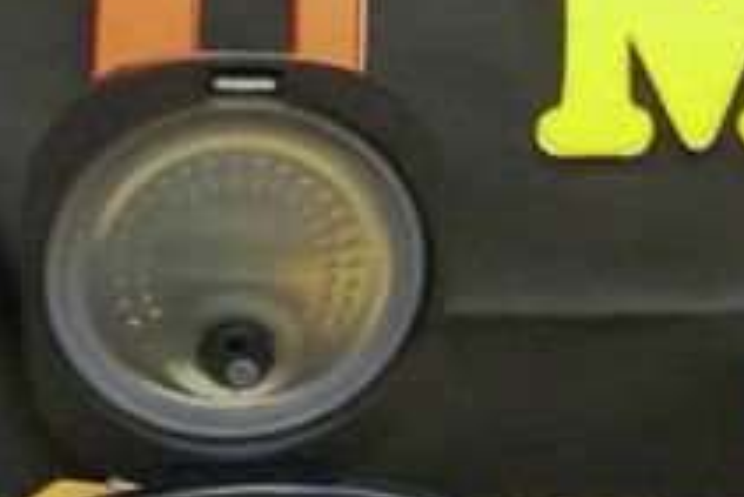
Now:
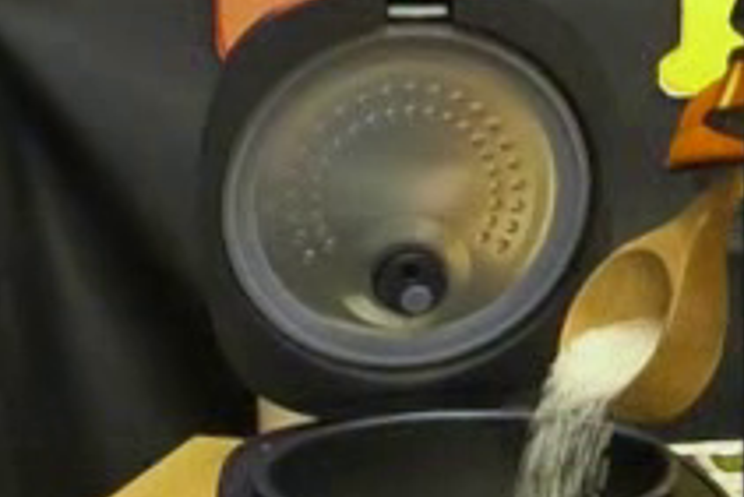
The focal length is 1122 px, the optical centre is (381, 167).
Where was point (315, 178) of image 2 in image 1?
[143, 246]
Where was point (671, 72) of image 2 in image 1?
[551, 129]
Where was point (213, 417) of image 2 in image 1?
[77, 460]
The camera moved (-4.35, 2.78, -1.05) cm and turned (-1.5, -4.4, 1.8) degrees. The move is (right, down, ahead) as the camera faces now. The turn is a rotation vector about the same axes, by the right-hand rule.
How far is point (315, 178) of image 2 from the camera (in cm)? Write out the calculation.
Same point in image 1: (143, 246)
Lens distortion: too large to triangulate
Depth ≈ 56.7 cm
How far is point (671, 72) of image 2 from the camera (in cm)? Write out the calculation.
Same point in image 1: (551, 129)
Lens distortion: too large to triangulate
Depth ≈ 108.3 cm
